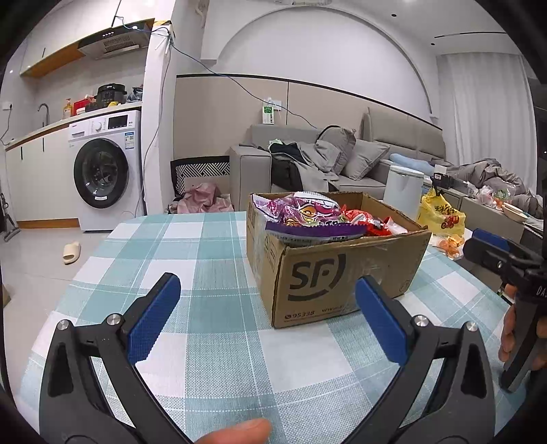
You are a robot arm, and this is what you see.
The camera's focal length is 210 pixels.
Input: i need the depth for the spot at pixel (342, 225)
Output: about 174 mm
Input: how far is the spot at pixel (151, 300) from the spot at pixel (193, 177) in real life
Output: about 1849 mm
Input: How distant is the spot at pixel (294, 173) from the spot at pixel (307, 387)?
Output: about 1171 mm
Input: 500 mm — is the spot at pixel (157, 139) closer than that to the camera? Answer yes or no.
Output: no
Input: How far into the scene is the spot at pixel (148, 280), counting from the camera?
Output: about 252 mm
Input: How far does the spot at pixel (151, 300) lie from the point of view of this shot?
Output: about 77 mm
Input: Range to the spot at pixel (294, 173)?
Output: about 1230 mm
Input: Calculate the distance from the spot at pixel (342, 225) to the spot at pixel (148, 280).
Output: about 260 mm
